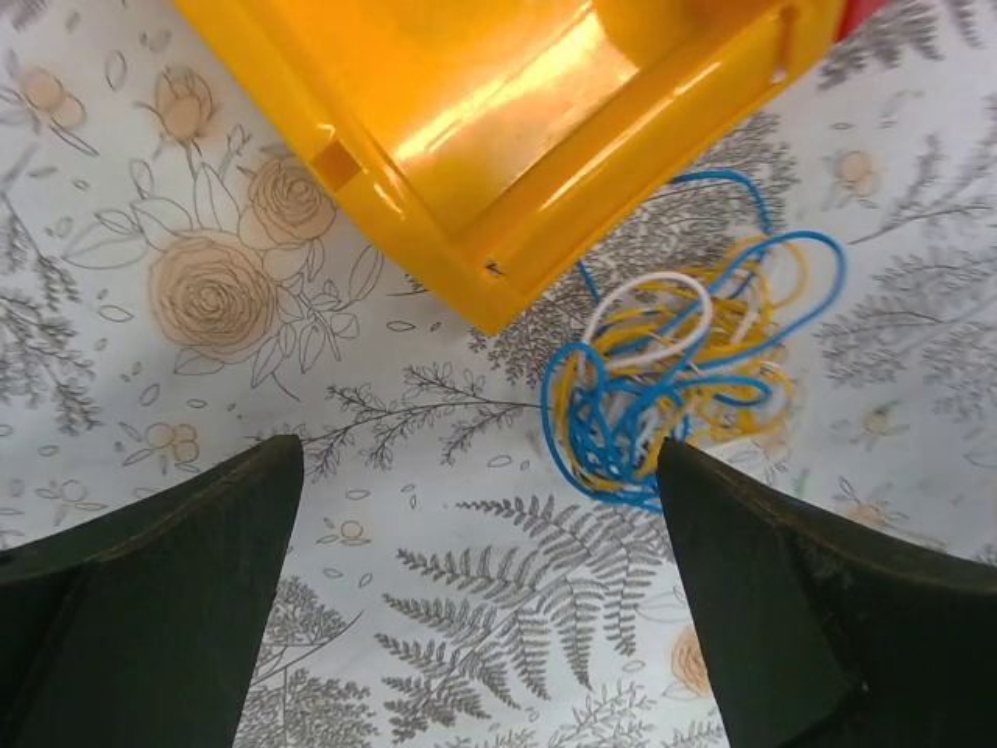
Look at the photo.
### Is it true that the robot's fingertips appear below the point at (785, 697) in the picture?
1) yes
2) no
2

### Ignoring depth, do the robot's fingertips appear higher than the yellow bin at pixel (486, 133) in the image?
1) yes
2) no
2

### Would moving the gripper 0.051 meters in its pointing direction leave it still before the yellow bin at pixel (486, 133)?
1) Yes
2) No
1

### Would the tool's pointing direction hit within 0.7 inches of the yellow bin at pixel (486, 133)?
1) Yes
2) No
2

